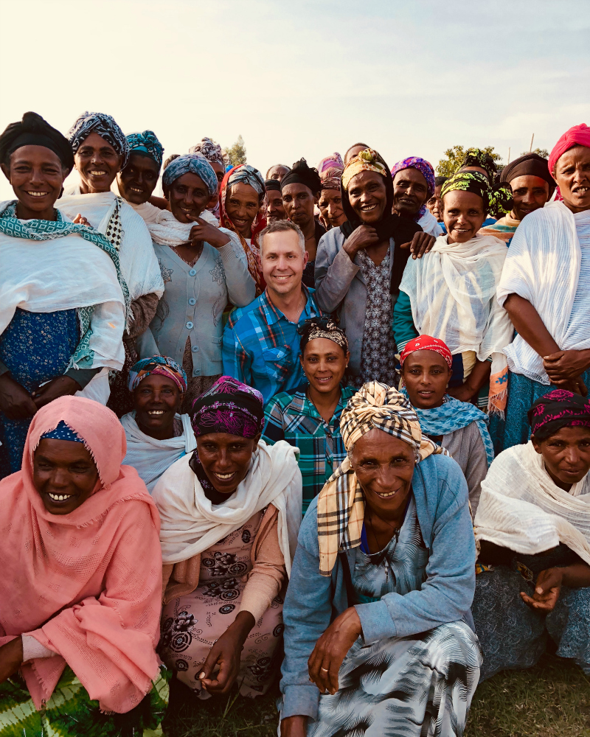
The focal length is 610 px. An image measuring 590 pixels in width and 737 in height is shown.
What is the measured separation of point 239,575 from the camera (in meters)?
3.16

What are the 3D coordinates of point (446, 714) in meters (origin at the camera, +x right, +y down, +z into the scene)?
(0.58, 1.32, 2.32)

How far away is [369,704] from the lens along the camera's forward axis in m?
2.43

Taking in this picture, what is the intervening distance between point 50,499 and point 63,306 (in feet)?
3.64

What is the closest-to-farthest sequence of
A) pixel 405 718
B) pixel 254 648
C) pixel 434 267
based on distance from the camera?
pixel 405 718
pixel 254 648
pixel 434 267

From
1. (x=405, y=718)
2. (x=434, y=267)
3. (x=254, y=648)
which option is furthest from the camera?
(x=434, y=267)

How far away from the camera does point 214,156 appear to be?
18.5ft

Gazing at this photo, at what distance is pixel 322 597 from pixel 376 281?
2.38 metres

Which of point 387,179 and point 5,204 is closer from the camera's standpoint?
point 5,204

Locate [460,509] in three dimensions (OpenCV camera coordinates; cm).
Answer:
(70, 60, 258)

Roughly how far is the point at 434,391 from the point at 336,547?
148cm

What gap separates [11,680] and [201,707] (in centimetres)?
88

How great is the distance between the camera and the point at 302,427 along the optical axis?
143 inches

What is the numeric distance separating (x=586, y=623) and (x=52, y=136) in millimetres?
3723

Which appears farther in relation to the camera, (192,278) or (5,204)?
(192,278)

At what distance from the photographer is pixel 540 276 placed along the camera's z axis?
3746 mm

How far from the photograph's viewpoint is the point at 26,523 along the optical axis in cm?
259

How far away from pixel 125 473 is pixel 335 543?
3.40 ft

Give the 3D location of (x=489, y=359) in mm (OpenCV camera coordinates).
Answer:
(1301, -62, 4090)

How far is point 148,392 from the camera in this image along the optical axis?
3.70m

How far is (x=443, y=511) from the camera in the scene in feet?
8.41

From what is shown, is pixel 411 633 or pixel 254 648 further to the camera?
pixel 254 648

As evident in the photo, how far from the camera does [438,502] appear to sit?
2578 mm
